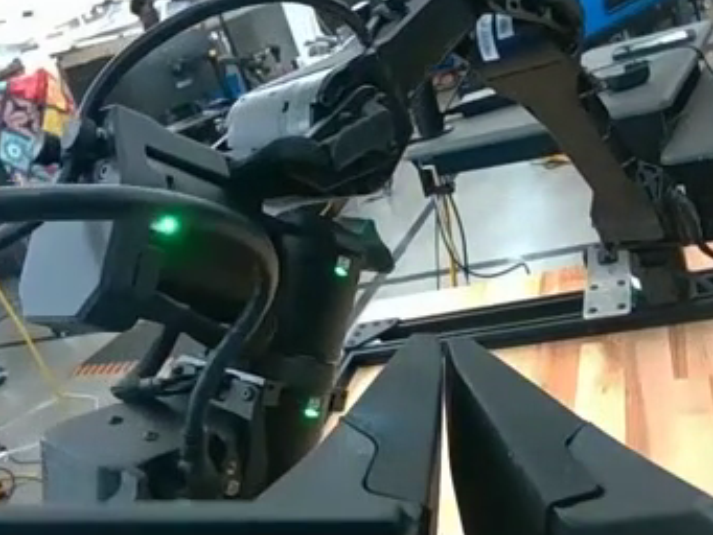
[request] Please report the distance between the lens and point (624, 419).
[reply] Its depth is about 58.2 cm.
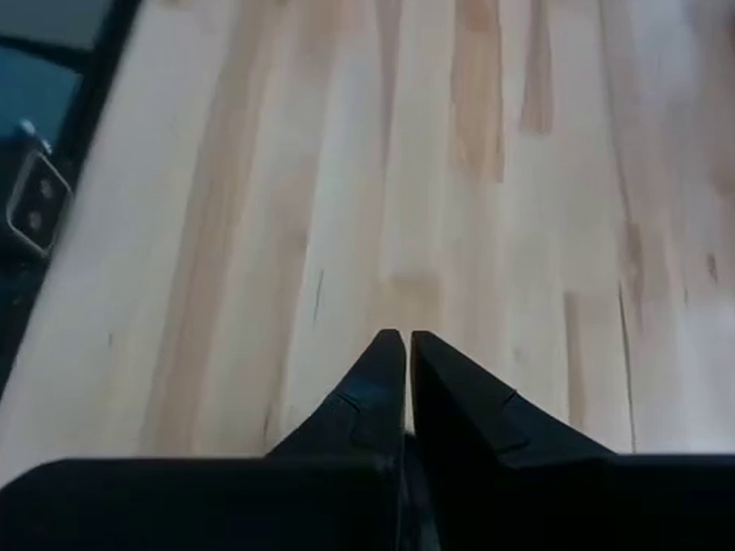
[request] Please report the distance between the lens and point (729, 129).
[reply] Its depth is about 43.0 cm.
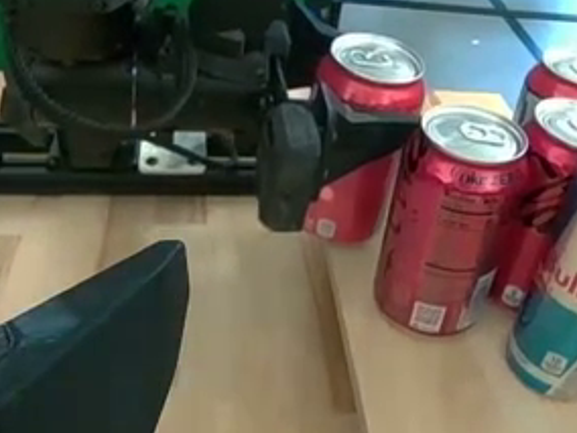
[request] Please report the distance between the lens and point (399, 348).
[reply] Its depth is about 36.8 cm.
